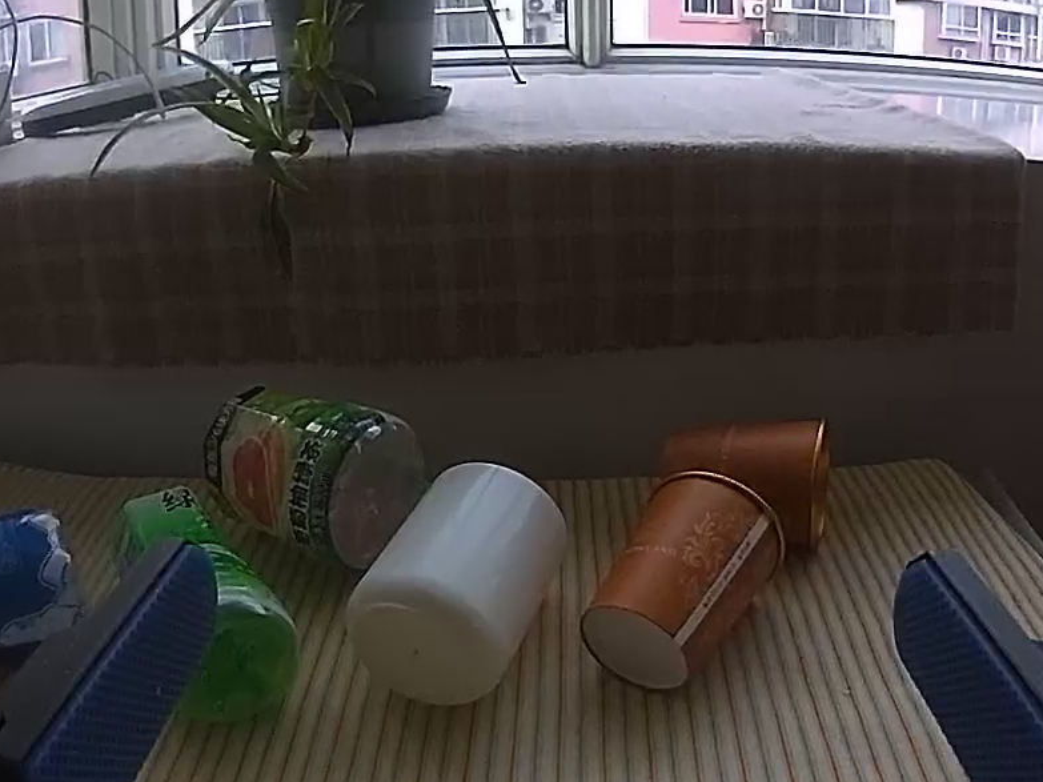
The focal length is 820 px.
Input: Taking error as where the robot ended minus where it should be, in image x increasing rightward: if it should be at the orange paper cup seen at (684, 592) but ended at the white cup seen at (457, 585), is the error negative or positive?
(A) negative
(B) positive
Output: (A)
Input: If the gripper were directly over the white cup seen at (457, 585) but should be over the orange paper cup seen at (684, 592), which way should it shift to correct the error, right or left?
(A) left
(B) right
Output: (B)
